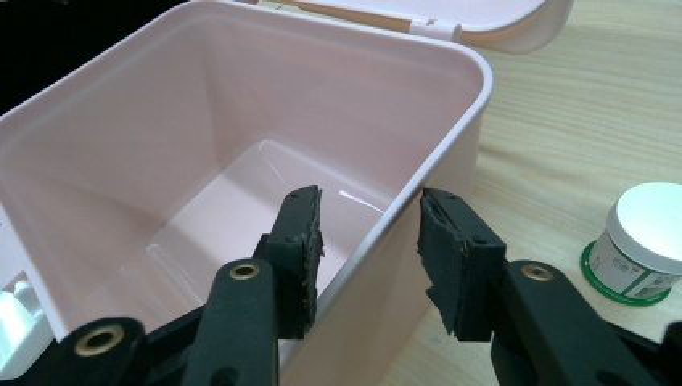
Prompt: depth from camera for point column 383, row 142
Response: about 22.2 cm

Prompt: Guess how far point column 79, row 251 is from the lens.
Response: about 22.4 cm

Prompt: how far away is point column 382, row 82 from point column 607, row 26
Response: about 26.5 cm

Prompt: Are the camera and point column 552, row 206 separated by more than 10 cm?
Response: yes

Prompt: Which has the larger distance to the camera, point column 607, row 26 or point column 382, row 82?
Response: point column 607, row 26

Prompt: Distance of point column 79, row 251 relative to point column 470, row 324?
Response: about 24.8 cm

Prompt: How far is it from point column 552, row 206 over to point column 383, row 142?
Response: about 11.6 cm

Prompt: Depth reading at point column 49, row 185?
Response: about 20.7 cm

